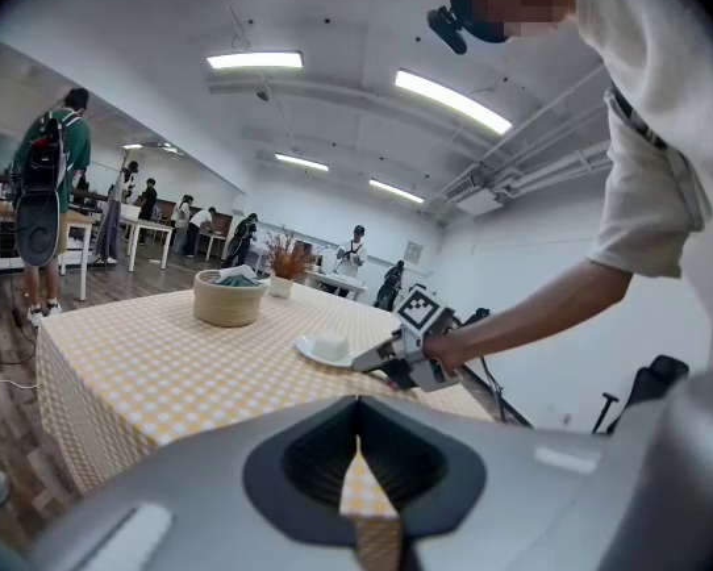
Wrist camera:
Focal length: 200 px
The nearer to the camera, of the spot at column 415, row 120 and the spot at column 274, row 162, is the spot at column 415, row 120.
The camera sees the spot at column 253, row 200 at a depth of 4.97 metres.
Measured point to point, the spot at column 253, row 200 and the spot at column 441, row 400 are 6.12 metres apart.
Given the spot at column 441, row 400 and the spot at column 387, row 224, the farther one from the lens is the spot at column 387, row 224.
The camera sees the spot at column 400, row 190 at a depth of 3.80 metres.
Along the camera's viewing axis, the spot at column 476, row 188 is 2.82 metres out.
